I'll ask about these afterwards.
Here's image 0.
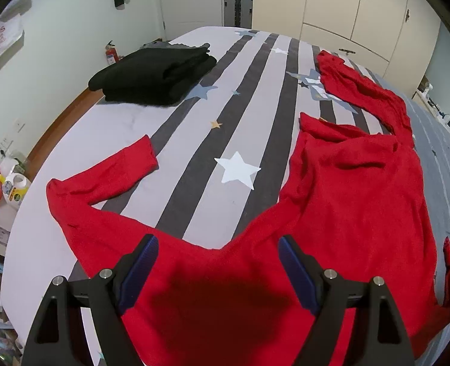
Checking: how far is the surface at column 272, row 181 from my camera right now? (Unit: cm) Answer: roughly 26.0 cm
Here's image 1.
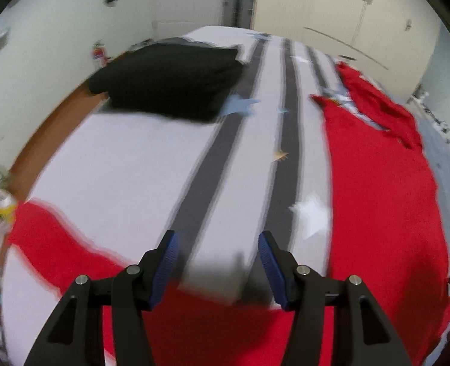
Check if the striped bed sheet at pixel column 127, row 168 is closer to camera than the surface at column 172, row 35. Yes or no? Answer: yes
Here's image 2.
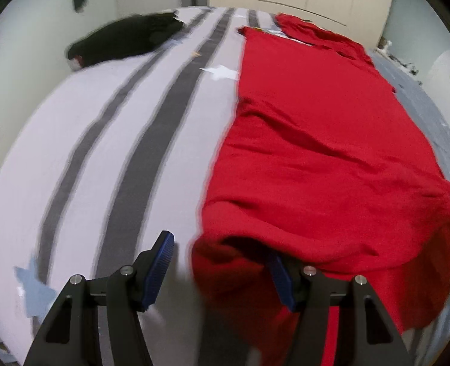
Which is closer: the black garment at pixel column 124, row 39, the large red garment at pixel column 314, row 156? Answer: the large red garment
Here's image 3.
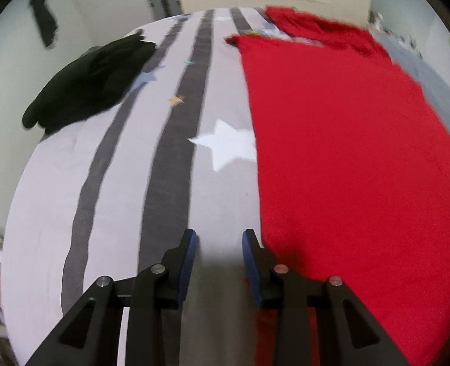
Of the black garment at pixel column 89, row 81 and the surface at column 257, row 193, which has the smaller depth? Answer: the surface at column 257, row 193
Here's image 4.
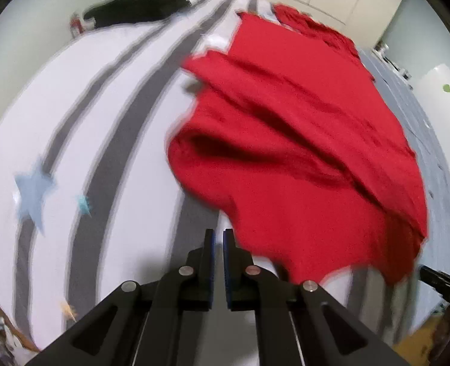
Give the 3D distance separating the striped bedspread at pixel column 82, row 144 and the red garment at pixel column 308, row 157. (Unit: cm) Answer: roughly 23.7 cm
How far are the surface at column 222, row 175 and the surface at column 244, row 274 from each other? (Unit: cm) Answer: roughly 9.8 cm
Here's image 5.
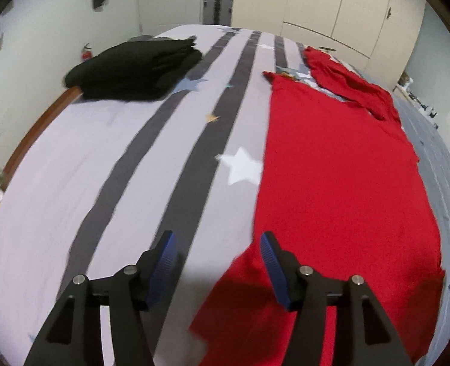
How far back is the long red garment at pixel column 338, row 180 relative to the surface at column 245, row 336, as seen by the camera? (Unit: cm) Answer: roughly 10.9 cm
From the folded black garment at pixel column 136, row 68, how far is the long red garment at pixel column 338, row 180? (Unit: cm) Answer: roughly 36.6 cm
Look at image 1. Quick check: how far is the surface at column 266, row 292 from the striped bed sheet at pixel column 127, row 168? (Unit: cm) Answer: roughly 22.3 cm
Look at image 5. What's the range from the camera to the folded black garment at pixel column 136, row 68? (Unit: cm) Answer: roughly 24.1 cm
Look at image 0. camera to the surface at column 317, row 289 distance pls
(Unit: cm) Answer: roughly 6.6 cm
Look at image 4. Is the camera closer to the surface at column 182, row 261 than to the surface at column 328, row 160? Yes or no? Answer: yes
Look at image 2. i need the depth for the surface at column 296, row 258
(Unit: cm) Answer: roughly 8.8 cm
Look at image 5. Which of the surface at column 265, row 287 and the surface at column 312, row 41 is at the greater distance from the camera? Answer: the surface at column 312, row 41
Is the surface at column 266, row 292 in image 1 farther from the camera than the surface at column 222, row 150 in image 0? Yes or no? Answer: no
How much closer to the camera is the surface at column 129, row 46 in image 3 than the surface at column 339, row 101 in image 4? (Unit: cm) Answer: 4.0 cm
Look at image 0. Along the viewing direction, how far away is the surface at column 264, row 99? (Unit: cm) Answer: roughly 36.0 cm
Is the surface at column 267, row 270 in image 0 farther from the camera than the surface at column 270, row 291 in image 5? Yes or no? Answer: yes
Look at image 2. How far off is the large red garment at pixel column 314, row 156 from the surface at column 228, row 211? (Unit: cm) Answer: roughly 10.1 cm
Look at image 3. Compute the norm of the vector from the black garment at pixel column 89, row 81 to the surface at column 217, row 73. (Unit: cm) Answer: roughly 18.0 cm
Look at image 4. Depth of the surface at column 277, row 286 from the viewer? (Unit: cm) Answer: roughly 6.6 cm
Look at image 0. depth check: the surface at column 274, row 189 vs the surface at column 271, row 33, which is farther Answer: the surface at column 271, row 33
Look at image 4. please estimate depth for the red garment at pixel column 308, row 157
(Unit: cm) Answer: roughly 16.7 cm
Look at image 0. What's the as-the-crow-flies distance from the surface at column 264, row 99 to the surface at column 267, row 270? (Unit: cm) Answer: roughly 32.7 cm
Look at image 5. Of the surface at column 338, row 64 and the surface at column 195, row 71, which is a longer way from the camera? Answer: the surface at column 338, row 64
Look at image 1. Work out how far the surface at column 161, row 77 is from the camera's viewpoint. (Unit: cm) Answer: roughly 20.9 cm
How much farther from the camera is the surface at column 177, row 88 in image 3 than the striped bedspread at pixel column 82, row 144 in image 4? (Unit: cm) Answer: 4.6 cm
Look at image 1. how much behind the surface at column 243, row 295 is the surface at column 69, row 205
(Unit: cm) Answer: roughly 2.9 cm
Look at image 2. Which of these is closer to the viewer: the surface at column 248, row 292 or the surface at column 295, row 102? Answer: the surface at column 248, row 292
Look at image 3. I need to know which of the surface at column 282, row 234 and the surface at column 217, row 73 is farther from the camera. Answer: the surface at column 217, row 73
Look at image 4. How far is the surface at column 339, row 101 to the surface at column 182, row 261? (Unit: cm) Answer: roughly 34.3 cm
